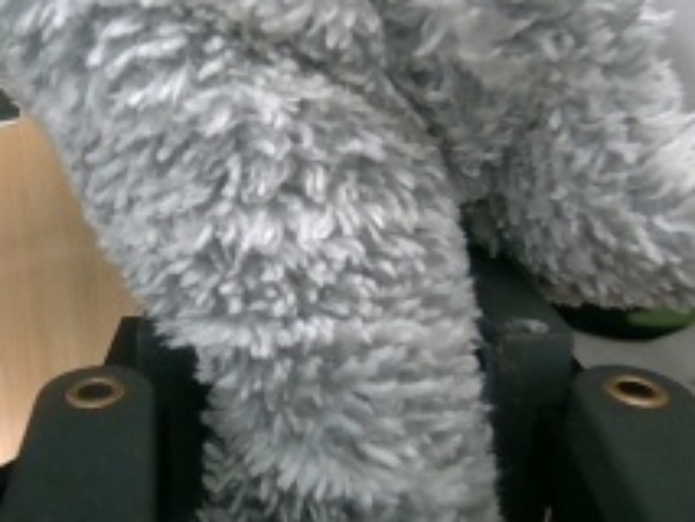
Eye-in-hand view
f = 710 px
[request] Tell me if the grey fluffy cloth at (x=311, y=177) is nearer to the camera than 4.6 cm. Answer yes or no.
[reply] No.
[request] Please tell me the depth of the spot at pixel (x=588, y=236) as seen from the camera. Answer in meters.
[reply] 0.082 m.
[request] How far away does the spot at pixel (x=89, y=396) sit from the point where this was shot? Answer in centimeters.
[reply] 7.2 cm.
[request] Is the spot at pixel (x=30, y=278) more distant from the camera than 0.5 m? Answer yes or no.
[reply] No.
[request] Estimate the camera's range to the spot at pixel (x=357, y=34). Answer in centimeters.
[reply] 7.0 cm.
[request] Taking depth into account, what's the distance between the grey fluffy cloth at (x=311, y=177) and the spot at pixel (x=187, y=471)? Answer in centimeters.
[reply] 3.7 cm.
